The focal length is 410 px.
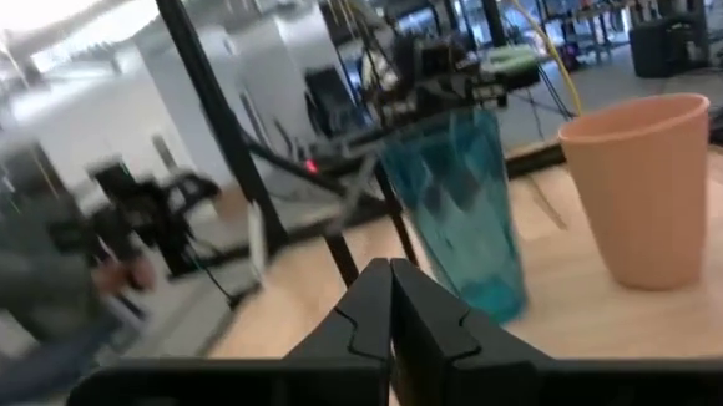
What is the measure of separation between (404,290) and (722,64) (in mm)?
5150

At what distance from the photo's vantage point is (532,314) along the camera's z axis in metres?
0.31

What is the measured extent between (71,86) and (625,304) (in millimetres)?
5324

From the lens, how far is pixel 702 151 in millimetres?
248

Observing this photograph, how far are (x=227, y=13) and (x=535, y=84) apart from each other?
4.70 m

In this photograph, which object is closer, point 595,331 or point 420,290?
point 420,290

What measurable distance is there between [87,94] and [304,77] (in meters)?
2.39

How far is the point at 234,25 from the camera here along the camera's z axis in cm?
482.7

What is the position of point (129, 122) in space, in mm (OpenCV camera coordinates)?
(-2669, -922, 4584)

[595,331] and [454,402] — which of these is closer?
[454,402]

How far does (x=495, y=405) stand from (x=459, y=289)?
275 millimetres

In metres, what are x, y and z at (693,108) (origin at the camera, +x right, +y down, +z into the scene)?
(0.211, -0.060, 0.257)

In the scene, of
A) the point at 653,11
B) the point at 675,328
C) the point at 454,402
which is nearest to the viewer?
the point at 454,402

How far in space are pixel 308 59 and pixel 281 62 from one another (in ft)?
1.13

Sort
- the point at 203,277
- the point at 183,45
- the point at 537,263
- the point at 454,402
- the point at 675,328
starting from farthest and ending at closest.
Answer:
the point at 203,277
the point at 183,45
the point at 537,263
the point at 675,328
the point at 454,402

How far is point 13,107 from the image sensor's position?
399.3 cm

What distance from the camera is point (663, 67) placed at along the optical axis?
411.9 centimetres

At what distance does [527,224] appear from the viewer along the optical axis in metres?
0.53

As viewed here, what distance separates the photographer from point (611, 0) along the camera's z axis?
468.5 centimetres

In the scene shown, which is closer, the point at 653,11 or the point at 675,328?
the point at 675,328

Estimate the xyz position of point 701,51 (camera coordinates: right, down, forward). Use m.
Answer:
(3.297, -1.469, 3.932)

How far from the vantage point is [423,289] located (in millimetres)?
85

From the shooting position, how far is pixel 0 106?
3938mm
